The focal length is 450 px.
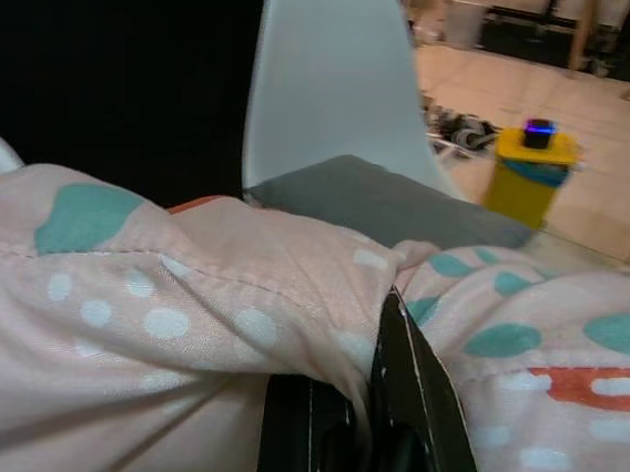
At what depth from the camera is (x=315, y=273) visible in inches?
3.09

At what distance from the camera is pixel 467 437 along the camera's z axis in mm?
69

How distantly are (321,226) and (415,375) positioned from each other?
0.118ft

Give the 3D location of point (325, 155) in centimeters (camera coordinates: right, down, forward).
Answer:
(2.0, -15.2, 85.3)

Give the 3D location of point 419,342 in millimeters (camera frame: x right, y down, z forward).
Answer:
(17, 18, 75)

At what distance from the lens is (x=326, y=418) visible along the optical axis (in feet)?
0.230

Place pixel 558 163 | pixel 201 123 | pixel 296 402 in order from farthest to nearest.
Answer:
1. pixel 558 163
2. pixel 201 123
3. pixel 296 402

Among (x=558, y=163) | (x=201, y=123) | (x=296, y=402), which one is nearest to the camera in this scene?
(x=296, y=402)

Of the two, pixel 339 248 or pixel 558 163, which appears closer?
pixel 339 248

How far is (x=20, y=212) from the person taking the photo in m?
0.093

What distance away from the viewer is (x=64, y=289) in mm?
82

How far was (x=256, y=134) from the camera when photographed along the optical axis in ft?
2.597

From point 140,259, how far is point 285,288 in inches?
1.09

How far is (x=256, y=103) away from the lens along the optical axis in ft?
2.567

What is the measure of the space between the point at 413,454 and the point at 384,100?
0.859 m

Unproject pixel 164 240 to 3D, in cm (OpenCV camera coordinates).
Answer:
(-2.8, 0.1, 8.3)

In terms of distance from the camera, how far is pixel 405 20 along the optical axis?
33.84 inches

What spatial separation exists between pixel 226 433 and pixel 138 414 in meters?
0.017

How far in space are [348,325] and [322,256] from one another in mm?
14

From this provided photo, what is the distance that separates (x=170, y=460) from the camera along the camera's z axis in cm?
9.1

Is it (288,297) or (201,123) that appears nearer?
(288,297)

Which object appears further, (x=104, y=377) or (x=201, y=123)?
(x=201, y=123)

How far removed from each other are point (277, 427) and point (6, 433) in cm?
5.5
